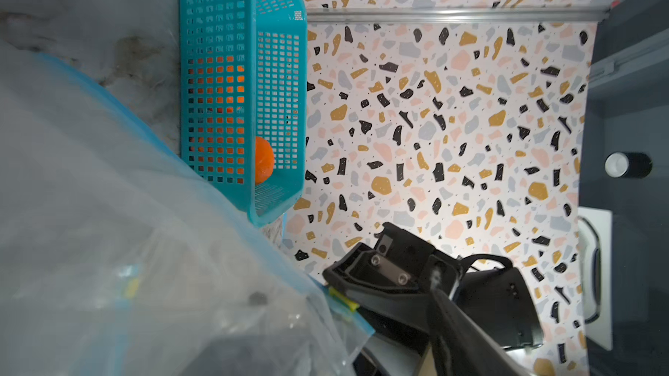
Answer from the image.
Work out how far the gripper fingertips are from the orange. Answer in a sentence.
The gap is 12.4 in.

